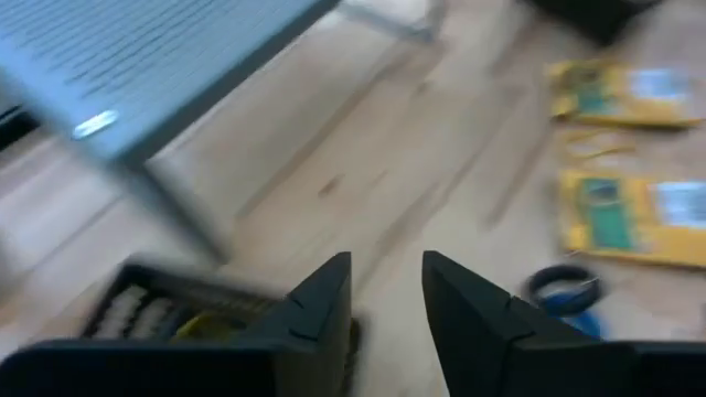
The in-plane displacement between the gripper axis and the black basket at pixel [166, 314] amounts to 13 centimeters left and 9 centimeters down.
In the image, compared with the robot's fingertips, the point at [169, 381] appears lower.
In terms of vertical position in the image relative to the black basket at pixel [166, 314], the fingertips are further up.
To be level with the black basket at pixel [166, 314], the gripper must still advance 9 centimeters.
